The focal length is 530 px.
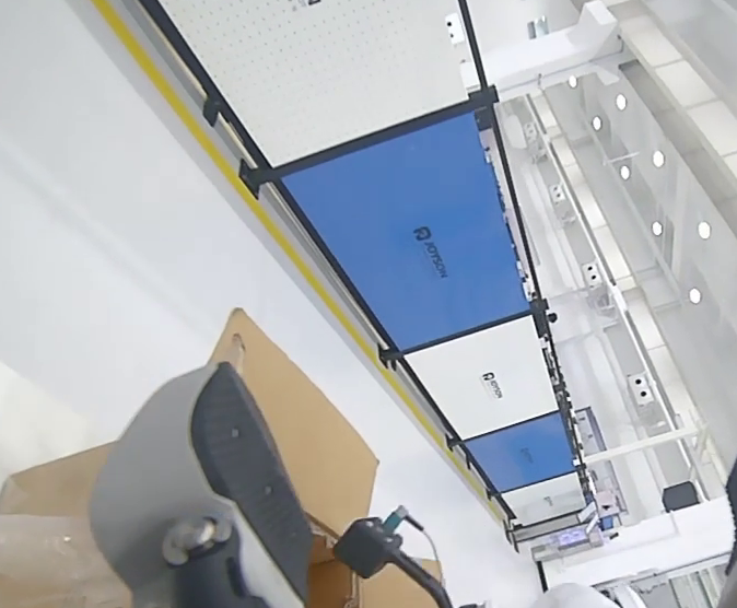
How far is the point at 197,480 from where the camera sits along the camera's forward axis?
91 mm

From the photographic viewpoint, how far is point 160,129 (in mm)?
2092

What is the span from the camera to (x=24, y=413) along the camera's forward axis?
20.09 inches

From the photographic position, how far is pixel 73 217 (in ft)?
5.162

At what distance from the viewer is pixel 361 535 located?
0.378 m

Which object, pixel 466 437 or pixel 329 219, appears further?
pixel 466 437

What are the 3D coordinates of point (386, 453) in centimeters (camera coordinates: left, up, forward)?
(-9.4, -85.3, 300.0)

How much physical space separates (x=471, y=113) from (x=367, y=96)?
1.477 ft

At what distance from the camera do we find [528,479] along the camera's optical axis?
482.2cm

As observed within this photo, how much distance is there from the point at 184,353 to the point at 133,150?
674mm

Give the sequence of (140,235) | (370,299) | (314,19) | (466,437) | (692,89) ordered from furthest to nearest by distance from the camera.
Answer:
1. (692,89)
2. (466,437)
3. (370,299)
4. (314,19)
5. (140,235)

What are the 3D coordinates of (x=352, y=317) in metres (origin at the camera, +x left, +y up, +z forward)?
(0.086, -0.083, 3.264)

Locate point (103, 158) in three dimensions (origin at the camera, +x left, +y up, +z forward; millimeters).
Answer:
(744, 409, 1763)

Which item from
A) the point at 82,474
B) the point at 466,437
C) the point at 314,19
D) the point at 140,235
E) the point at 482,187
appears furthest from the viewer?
the point at 466,437

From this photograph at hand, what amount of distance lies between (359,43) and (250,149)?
2.202 ft

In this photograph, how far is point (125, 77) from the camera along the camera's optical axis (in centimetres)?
201.9

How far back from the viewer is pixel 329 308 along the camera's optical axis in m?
2.989

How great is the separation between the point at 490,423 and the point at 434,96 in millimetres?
2663

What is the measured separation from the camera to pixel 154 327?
167.4cm

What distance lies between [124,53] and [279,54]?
53.0 centimetres

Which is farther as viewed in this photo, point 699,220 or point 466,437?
point 699,220

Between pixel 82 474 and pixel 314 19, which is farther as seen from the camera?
pixel 314 19

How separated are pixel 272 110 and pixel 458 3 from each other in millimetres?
867
